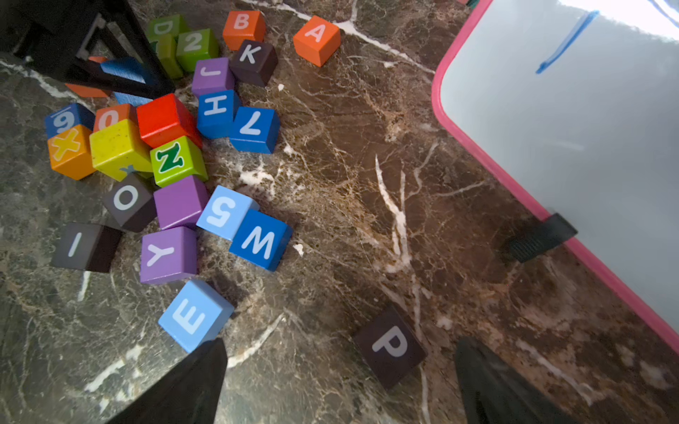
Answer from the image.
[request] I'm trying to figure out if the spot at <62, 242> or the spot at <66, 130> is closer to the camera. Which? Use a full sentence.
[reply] Of the spot at <62, 242> and the spot at <66, 130>, the one in front from the camera's view is the spot at <62, 242>.
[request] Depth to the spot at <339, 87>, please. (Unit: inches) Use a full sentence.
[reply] From where the picture was taken, the spot at <339, 87> is about 8.0 in away.
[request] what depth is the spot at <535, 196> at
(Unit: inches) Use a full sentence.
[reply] The image puts the spot at <535, 196> at a depth of 5.2 in.
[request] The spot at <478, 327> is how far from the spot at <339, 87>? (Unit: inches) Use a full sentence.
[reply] The straight-line distance between the spot at <339, 87> and the spot at <478, 327> is 7.7 in.
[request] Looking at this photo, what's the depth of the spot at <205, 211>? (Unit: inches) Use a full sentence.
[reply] From where the picture was taken, the spot at <205, 211> is about 6.4 in away.
